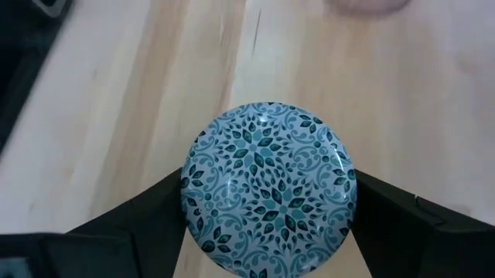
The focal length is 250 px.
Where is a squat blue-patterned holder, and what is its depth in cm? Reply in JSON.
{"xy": [268, 197], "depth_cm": 8.2}
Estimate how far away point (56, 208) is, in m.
0.144
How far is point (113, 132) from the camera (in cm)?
15.9
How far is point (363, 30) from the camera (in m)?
0.170
